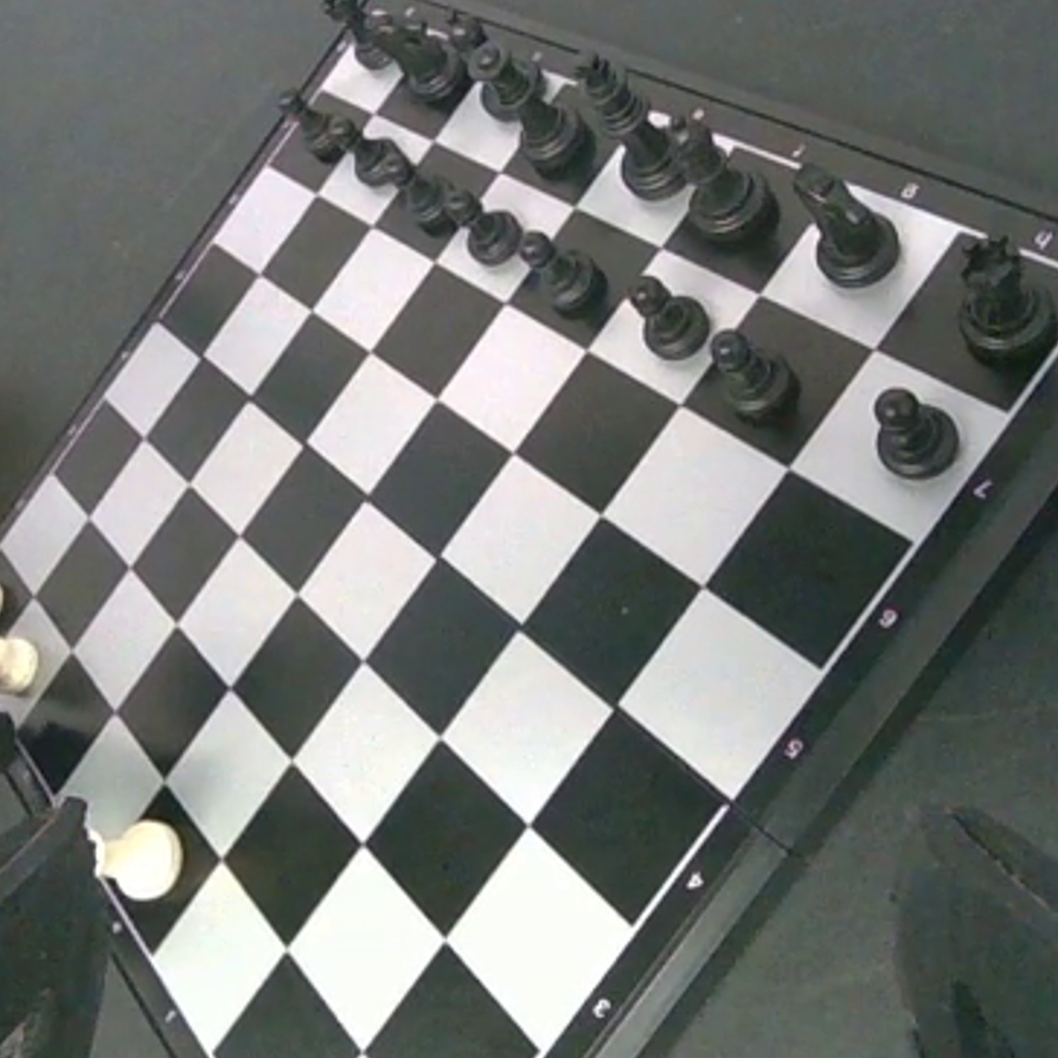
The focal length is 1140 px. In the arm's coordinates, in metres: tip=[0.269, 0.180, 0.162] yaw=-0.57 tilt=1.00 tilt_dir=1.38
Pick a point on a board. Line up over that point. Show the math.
Board: at (492, 652)
Where the gripper would land: (884, 950)
Offset right in the image ≈ -0.080 m
Offset up in the image ≈ 0.067 m
Image right, in the arm's axes = (cos(yaw), sin(yaw)) = (cos(-0.57), sin(-0.57)) = (0.842, -0.540)
Image up, in the arm's axes = (-sin(yaw), cos(yaw)) = (0.540, 0.842)
Move = offset right * image right + offset up * image up = -0.080 * (0.842, -0.540) + 0.067 * (0.540, 0.842) = (-0.031, 0.100) m
Goal = tip + move = (0.269, 0.180) + (-0.031, 0.100) = (0.238, 0.280) m
Distance to move = sqrt((-0.031)^2 + 0.100^2) = 0.105 m
Lined up to begin with (within 0.02 m)? 0.105 >= 0.02, so no
